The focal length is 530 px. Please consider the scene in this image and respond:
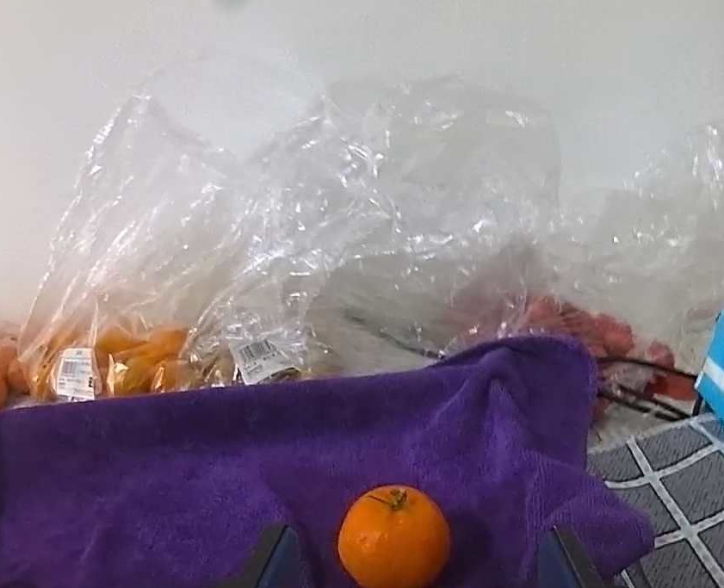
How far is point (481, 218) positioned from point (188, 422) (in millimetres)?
195

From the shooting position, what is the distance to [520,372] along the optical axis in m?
0.277

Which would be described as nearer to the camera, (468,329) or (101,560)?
(101,560)

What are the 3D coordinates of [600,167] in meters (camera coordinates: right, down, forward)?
(0.196, -0.115, 0.411)

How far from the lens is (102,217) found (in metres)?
0.364

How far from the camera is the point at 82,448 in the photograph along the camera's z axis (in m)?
0.279

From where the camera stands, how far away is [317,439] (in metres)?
0.275

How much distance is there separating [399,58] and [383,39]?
21 millimetres

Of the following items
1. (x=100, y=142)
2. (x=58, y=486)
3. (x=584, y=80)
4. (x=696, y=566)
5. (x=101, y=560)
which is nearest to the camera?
(x=696, y=566)

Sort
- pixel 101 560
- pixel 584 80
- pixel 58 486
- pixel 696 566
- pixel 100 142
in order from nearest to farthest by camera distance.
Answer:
1. pixel 696 566
2. pixel 101 560
3. pixel 58 486
4. pixel 100 142
5. pixel 584 80

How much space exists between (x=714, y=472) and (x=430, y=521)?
147 mm

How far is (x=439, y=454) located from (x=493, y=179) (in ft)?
0.456

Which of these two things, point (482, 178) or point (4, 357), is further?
point (4, 357)

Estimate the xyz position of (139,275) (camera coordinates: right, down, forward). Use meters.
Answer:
(-0.165, -0.019, 0.372)

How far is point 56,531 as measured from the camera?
22.7 cm

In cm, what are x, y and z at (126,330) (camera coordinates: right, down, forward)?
(-17.2, 2.0, 36.2)

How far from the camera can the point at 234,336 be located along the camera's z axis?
326 millimetres

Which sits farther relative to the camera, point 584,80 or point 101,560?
point 584,80

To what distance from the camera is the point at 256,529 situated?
21.7 centimetres

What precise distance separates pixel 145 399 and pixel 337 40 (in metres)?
0.298

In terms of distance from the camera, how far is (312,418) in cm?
27.9

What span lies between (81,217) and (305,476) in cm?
26.2

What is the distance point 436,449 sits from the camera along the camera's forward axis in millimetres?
249
